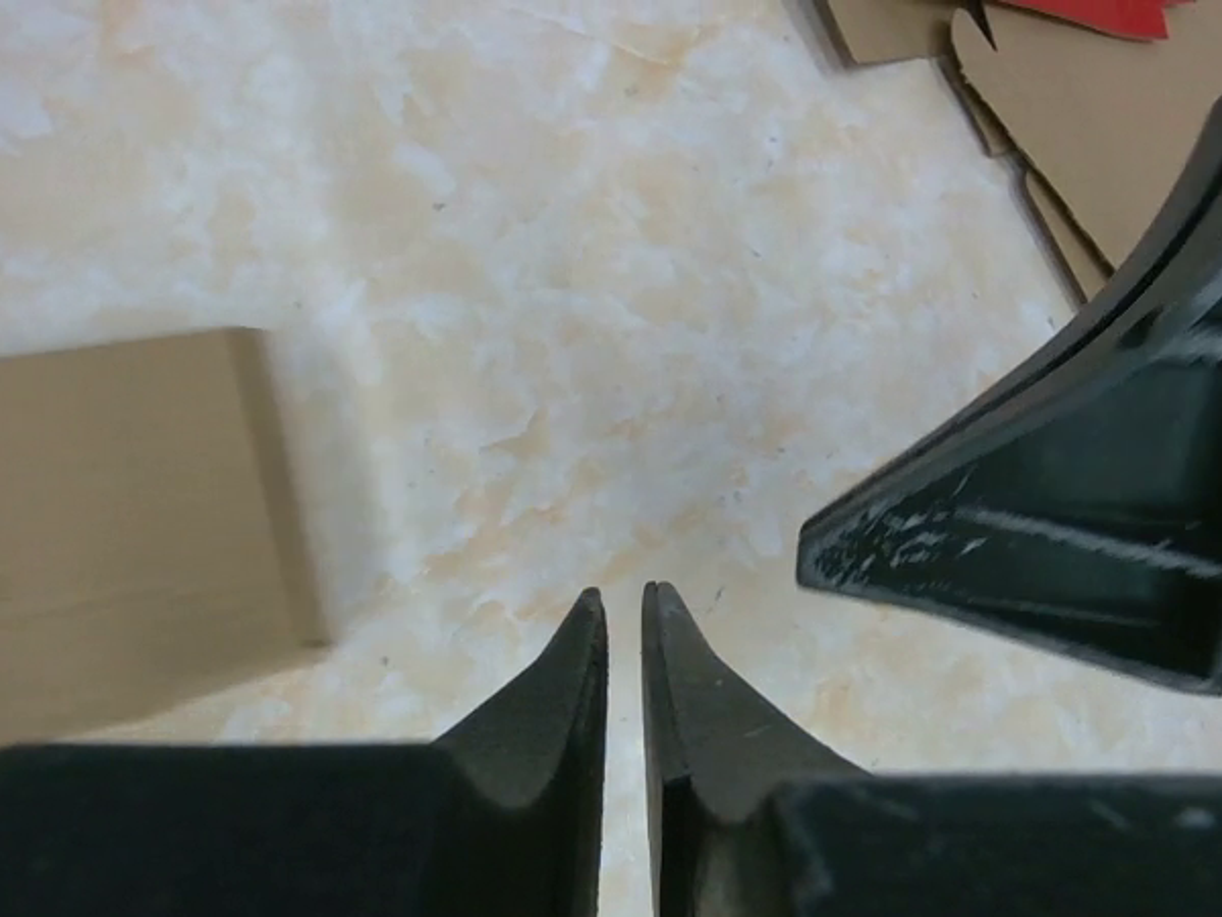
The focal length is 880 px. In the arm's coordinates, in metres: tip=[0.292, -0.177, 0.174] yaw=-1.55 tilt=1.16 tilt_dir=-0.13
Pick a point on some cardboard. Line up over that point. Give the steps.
Cardboard: at (29, 559)
Spot straight below the gripper: (474, 665)
Gap right in the picture ≈ -0.122 m
Gap up in the picture ≈ 0.020 m
Picture right, in the arm's axes = (cos(yaw), sin(yaw)) = (cos(-1.55), sin(-1.55)) = (0.021, -1.000)
Picture up, in the arm's axes = (-sin(yaw), cos(yaw)) = (1.000, 0.021)
Move = gap right × picture right + gap up × picture up = -0.122 × (0.021, -1.000) + 0.020 × (1.000, 0.021) = (0.017, 0.122) m
New position = tip + move = (0.292, -0.177) + (0.017, 0.122) = (0.309, -0.055) m
Length of the move = √(0.017² + 0.122²) = 0.123 m
Lined up to begin with (within 0.02 m)? 0.123 ≥ 0.02, so no
